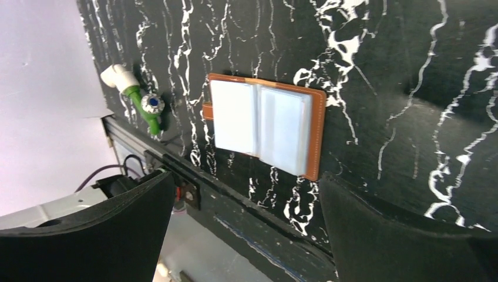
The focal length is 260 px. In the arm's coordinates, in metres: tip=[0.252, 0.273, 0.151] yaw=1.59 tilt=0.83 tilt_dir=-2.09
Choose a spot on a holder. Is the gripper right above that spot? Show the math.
Holder: pixel (235, 117)
Going straight down, the gripper lands at: (345, 114)
Error right in the image ~ -0.130 m
Error up in the image ~ -0.035 m
Image right, in the arm's axes = (cos(yaw), sin(yaw)) = (cos(1.59), sin(1.59)) = (-0.019, 1.000)
Image up, in the arm's axes = (-sin(yaw), cos(yaw)) = (-1.000, -0.019)
Move = error right * image right + error up * image up = -0.130 * (-0.019, 1.000) + (-0.035) * (-1.000, -0.019) = (0.037, -0.129) m
New position = tip + move = (0.252, 0.273) + (0.037, -0.129) = (0.289, 0.144) m
Length of the move = sqrt(0.037**2 + (-0.129)**2) = 0.134 m
Lined up (within 0.02 m)? 0.134 >= 0.02, so no
